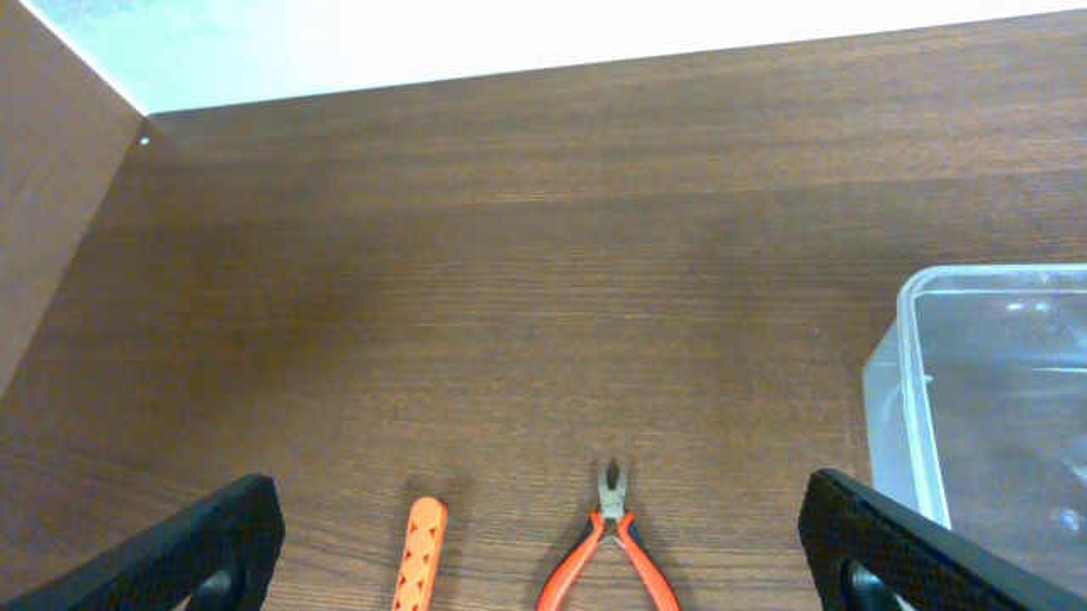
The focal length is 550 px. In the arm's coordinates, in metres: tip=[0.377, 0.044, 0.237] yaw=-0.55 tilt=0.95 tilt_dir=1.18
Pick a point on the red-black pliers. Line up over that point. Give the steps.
Red-black pliers: at (608, 515)
Where the gripper would land: (634, 563)
Error right in the picture ≈ -0.012 m
Error up in the picture ≈ 0.025 m
Picture right, in the arm's axes = (cos(yaw), sin(yaw)) = (cos(-0.55), sin(-0.55)) = (0.853, -0.523)
Picture up, in the arm's axes = (-sin(yaw), cos(yaw)) = (0.523, 0.853)
Move = error right · picture right + error up · picture up = -0.012 · (0.853, -0.523) + 0.025 · (0.523, 0.853) = (0.003, 0.028) m
New position = tip + move = (0.377, 0.044) + (0.003, 0.028) = (0.380, 0.072) m
Distance to move = √(0.003² + 0.028²) = 0.028 m
Already lined up (within 0.02 m)? 0.028 ≥ 0.02, so no
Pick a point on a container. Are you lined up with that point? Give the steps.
Container: at (975, 367)
Where the gripper would land: (634, 563)
Error right in the picture ≈ 0.203 m
Error up in the picture ≈ 0.102 m
Picture right, in the arm's axes = (cos(yaw), sin(yaw)) = (cos(-0.55), sin(-0.55)) = (0.853, -0.523)
Picture up, in the arm's axes = (-sin(yaw), cos(yaw)) = (0.523, 0.853)
Move = error right · picture right + error up · picture up = 0.203 · (0.853, -0.523) + 0.102 · (0.523, 0.853) = (0.227, -0.019) m
New position = tip + move = (0.377, 0.044) + (0.227, -0.019) = (0.604, 0.025) m
Distance to move = √(0.227² + (-0.019)²) = 0.228 m
Lined up (within 0.02 m)? 0.228 ≥ 0.02, so no
